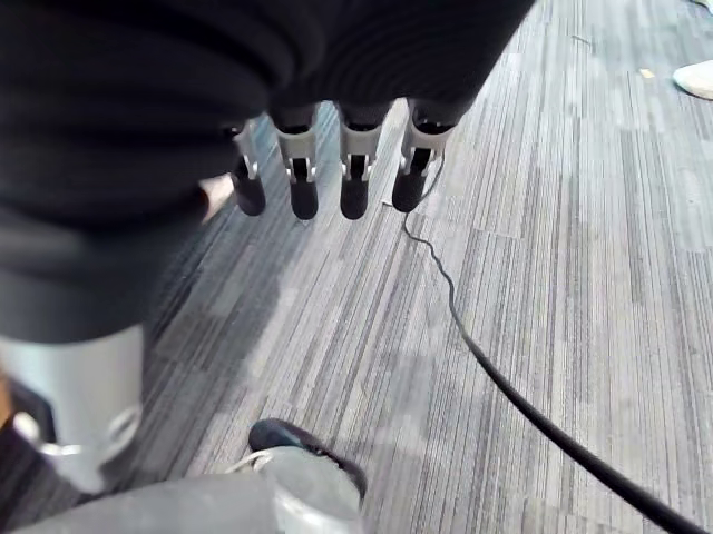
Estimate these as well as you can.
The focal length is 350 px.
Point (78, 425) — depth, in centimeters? 8.4 cm
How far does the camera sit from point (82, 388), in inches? 3.0 in
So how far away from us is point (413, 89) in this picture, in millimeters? 81 mm
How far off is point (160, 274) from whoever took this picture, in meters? 0.072 m
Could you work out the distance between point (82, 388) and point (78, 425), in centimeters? 1.6 cm
